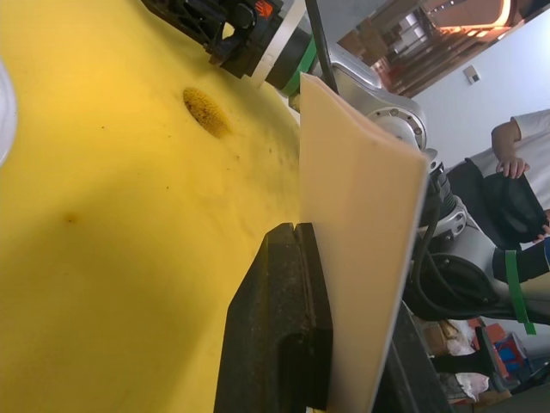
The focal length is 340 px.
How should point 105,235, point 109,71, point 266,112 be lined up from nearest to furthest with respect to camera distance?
point 105,235
point 109,71
point 266,112

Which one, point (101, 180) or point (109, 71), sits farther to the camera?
point (109, 71)

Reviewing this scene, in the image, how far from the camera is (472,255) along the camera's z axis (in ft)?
1.02

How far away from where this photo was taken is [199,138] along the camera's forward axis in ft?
0.68

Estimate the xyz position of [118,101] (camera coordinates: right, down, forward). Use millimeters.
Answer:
(-79, -53, 169)

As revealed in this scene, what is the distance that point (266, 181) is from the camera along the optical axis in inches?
9.82

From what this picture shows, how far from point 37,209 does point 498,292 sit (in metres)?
0.34

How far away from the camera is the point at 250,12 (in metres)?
0.24

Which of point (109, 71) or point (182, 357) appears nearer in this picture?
point (182, 357)

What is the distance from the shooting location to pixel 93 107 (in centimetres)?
15.6

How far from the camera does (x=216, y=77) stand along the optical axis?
260 mm

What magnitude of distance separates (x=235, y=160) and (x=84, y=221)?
116 mm

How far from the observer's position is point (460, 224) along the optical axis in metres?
0.31

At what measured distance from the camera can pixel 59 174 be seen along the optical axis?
12.9cm

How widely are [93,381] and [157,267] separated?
0.05 meters

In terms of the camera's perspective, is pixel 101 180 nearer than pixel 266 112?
Yes

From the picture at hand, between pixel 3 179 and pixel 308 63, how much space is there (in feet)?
0.70

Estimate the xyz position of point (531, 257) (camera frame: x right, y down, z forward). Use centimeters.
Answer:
(22.7, 4.5, 29.7)

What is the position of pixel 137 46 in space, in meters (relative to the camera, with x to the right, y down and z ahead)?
(-0.083, -0.096, 0.202)

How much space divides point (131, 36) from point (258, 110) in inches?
4.58

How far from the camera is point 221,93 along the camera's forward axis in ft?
0.84

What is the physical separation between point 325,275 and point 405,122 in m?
0.22

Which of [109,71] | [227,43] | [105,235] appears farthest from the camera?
[227,43]
